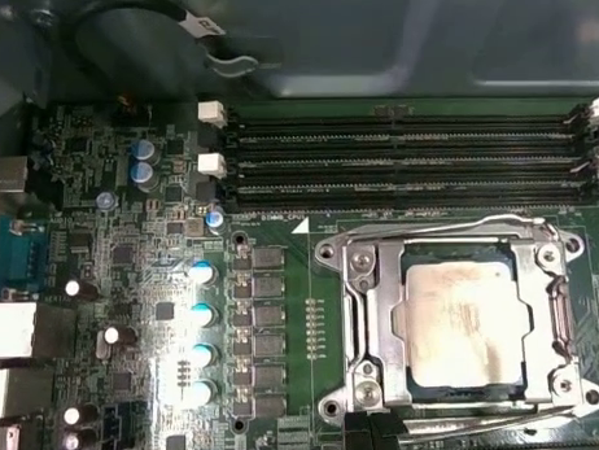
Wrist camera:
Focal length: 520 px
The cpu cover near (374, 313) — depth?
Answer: about 18.0 cm
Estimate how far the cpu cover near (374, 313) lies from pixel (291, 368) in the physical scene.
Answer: about 3.5 cm
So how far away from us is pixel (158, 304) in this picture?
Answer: about 18.8 cm
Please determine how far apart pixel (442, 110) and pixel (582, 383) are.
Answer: about 11.5 cm
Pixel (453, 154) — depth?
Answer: about 19.8 cm
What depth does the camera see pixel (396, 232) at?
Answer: about 18.8 cm
